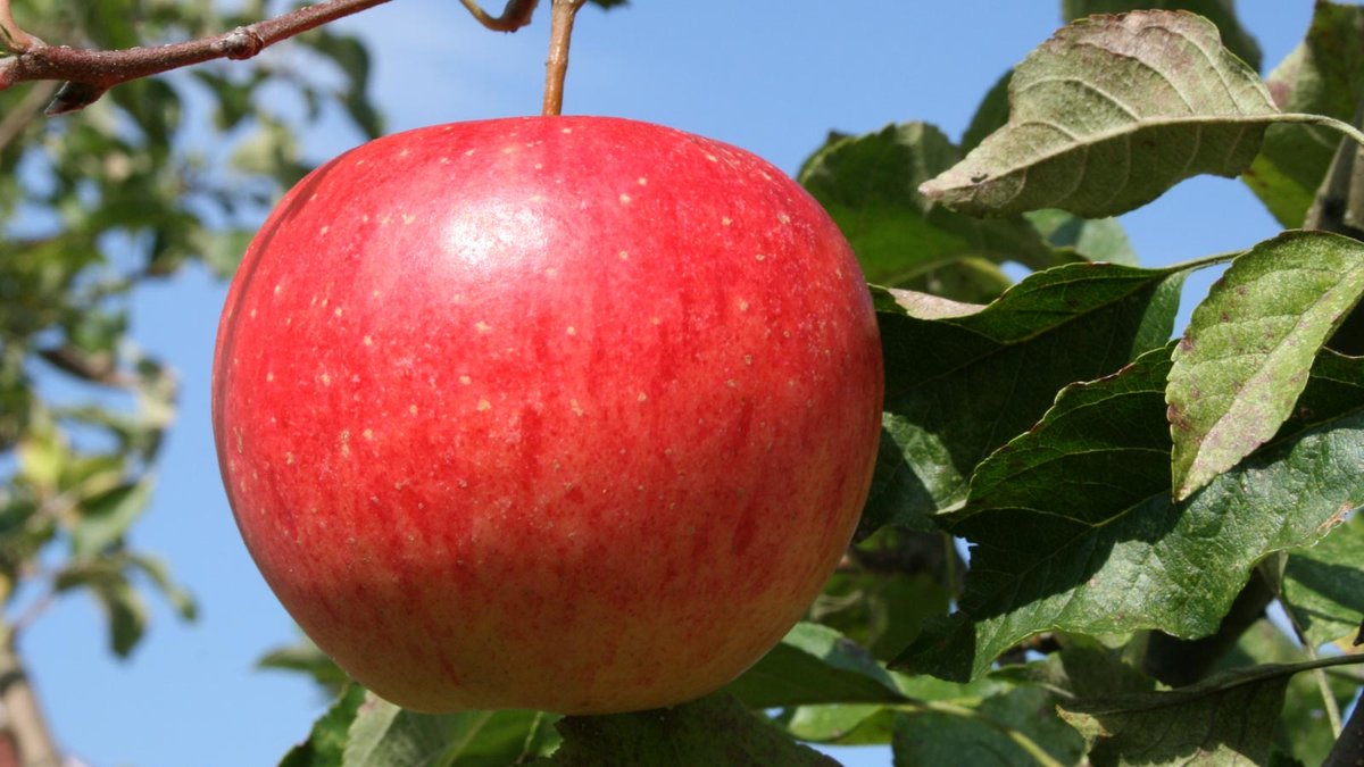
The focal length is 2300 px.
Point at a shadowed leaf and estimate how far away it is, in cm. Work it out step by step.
Location: (997, 371)
Edge pixels: (864, 517), (1172, 272)
Span in pixels = √((1172 - 864)² + (517 - 272)²) = 394 px
Real span ≈ 5.5 cm
Depth = focal length × real span / span in pixels = 2300 × 5.5 / 394 = 32.1 cm
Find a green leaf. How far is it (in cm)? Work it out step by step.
Location: (1113, 121)
Edge pixels: (922, 189), (1253, 72)
Span in pixels = √((1253 - 922)² + (189 - 72)²) = 351 px
Real span ≈ 4.9 cm
Depth = focal length × real span / span in pixels = 2300 × 4.9 / 351 = 32.1 cm
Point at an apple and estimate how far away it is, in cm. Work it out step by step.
Location: (546, 413)
Edge pixels: (213, 423), (879, 401)
Span in pixels = √((879 - 213)² + (423 - 401)²) = 666 px
Real span ≈ 8.3 cm
Depth = focal length × real span / span in pixels = 2300 × 8.3 / 666 = 28.7 cm
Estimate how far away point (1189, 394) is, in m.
0.276
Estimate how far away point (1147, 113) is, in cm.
32.2
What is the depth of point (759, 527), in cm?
28.7
